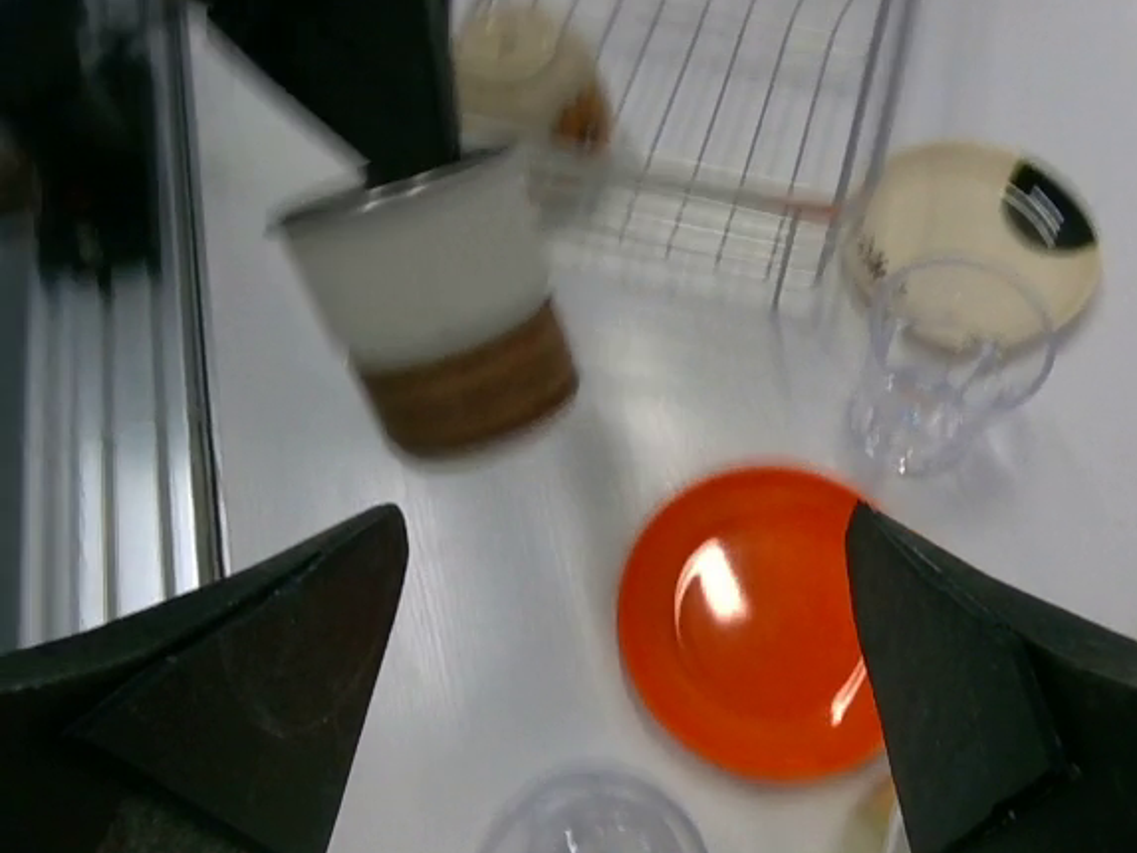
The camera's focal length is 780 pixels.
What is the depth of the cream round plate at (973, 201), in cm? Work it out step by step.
Physical size ~ 13.6 cm
Edges: (868, 209), (1098, 250)
Size in pixels = sqrt((1098 - 868)**2 + (250 - 209)**2) = 234 px
Distance from the camera = focal length * physical size / size in pixels = 780 * 13.6 / 234 = 45.3 cm
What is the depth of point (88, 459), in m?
0.434
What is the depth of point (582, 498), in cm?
41.8
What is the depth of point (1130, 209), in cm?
49.0
